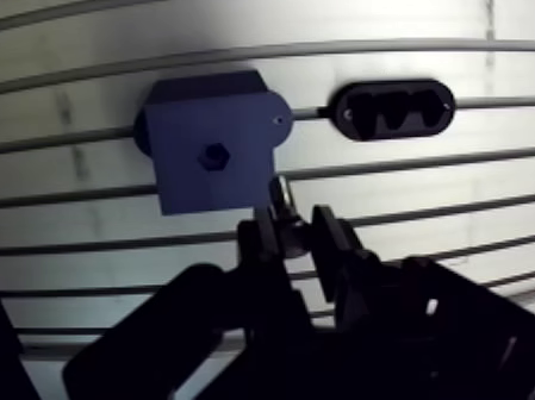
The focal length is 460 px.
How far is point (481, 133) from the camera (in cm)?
34.4
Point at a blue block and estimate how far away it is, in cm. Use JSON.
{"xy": [185, 176], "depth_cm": 28.4}
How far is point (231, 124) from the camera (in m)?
0.27
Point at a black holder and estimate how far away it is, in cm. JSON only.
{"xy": [393, 108], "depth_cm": 30.8}
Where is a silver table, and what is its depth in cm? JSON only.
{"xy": [496, 25], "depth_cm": 30.5}
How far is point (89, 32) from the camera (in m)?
0.31
